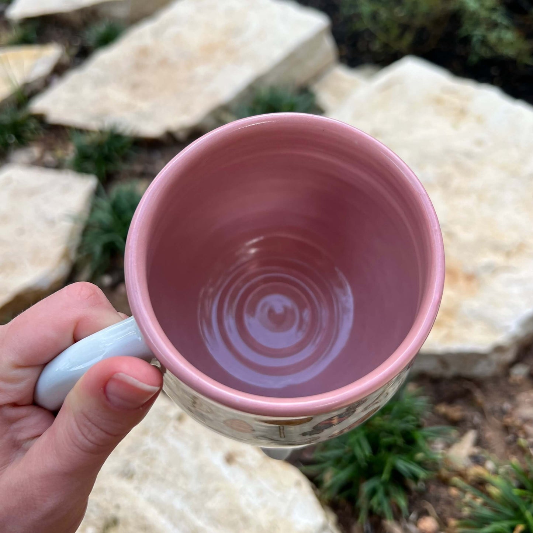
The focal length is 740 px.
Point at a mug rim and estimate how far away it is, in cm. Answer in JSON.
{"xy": [260, 401], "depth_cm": 17.8}
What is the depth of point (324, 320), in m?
0.256
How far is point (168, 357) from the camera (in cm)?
18.2
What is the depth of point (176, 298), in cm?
23.4
